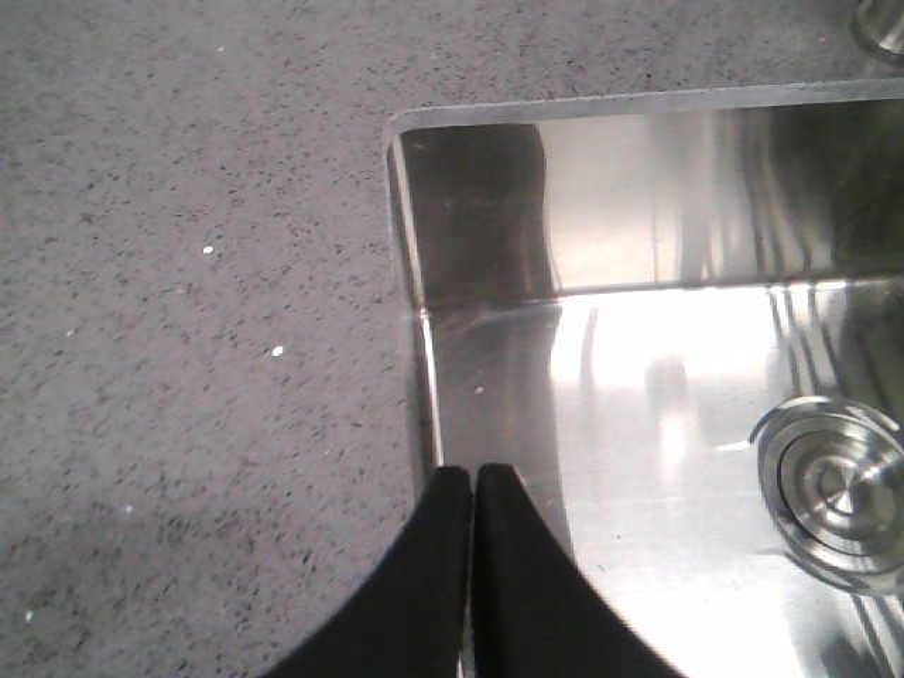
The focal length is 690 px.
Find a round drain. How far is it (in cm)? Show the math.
Position in the image: (829, 452)
Edges: (827, 399), (827, 581)
Span in the image = 581 − 399 = 182 px
Real span ≈ 12.6 cm
Distance = focal length × real span ÷ span in the image = 690 × 12.6 ÷ 182 = 47.8 cm
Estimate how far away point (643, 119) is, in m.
0.376
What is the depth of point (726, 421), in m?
0.495
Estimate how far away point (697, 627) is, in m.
0.434
